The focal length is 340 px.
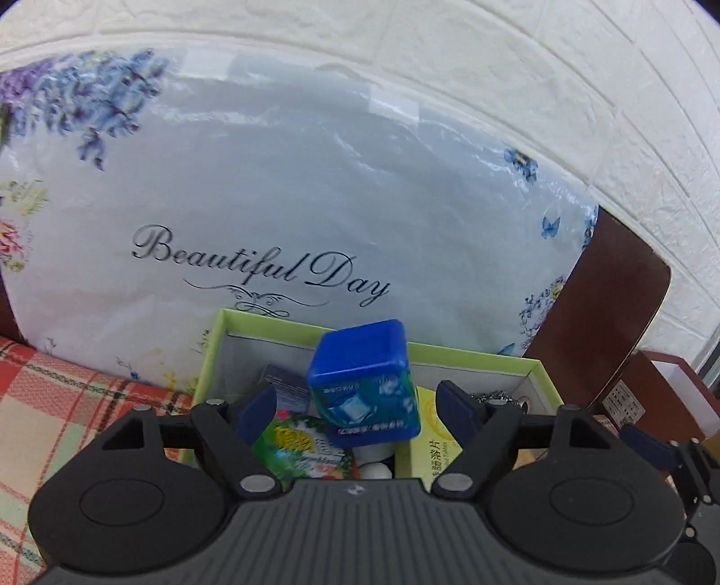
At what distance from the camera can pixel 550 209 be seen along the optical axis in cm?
20.3

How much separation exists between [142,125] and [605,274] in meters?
0.37

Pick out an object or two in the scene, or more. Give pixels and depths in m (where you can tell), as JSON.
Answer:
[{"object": "blue tub", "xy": [367, 383]}, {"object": "green packet", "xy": [302, 450], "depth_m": 0.174}, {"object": "green box", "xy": [477, 356], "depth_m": 0.259}]

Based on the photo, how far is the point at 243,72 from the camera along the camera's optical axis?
13.7 cm

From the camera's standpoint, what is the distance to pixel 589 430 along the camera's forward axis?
74mm

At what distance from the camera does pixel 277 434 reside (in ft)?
0.58

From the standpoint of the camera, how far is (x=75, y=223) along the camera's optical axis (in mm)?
159

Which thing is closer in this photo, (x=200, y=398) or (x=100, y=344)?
(x=200, y=398)

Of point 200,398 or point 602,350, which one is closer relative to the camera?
point 200,398

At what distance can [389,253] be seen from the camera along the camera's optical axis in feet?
0.68

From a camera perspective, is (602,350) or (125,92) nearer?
(125,92)

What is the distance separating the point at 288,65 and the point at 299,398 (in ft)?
0.65

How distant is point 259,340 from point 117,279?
11.3 centimetres

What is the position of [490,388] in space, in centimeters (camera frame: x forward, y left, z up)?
(28.3, -12.4, -7.6)

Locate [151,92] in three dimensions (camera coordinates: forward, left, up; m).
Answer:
(0.130, 0.112, 0.116)

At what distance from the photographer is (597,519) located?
3.9 centimetres

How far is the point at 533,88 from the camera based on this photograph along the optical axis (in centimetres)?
17.3

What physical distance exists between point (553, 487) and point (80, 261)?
10.68 inches
